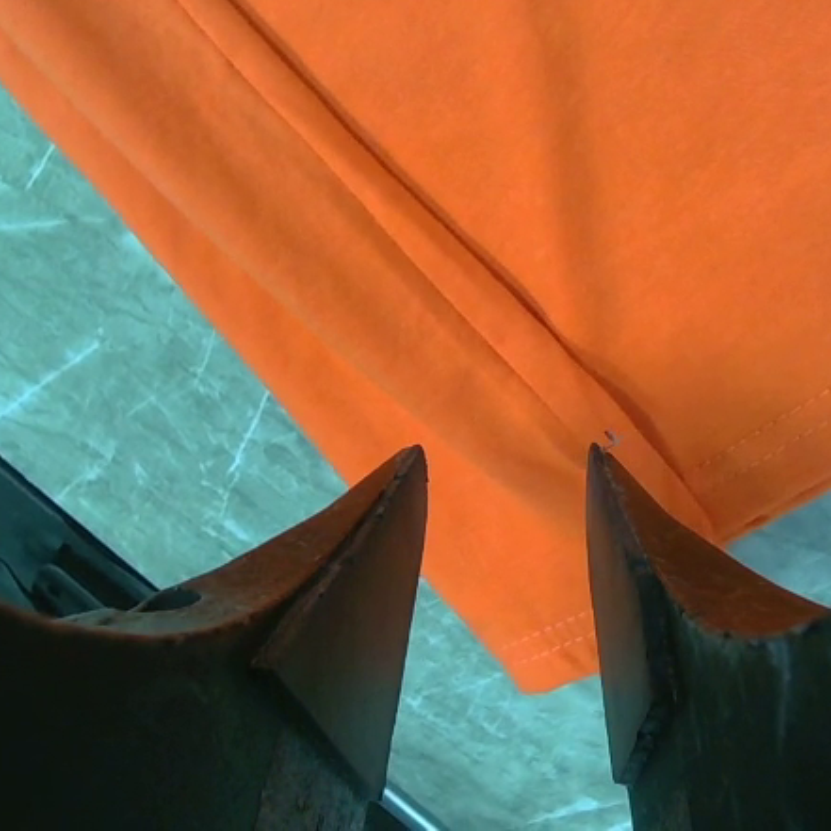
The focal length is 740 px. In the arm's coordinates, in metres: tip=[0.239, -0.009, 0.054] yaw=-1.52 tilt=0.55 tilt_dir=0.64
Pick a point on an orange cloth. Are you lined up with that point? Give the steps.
Orange cloth: pixel (750, 200)
Going straight down, the gripper lands at: (556, 393)
Error right in the image ≈ 0.039 m
Error up in the image ≈ 0.048 m
Image right, in the arm's axes = (cos(yaw), sin(yaw)) = (cos(-1.52), sin(-1.52)) = (0.051, -0.999)
Image up, in the arm's axes = (-sin(yaw), cos(yaw)) = (0.999, 0.051)
Move = error right × image right + error up × image up = 0.039 × (0.051, -0.999) + 0.048 × (0.999, 0.051) = (0.050, -0.037) m
New position = tip + move = (0.239, -0.009) + (0.050, -0.037) = (0.289, -0.046) m
Length of the move = √(0.050² + (-0.037)²) = 0.062 m
Lined up (within 0.02 m)? 0.062 ≥ 0.02, so no
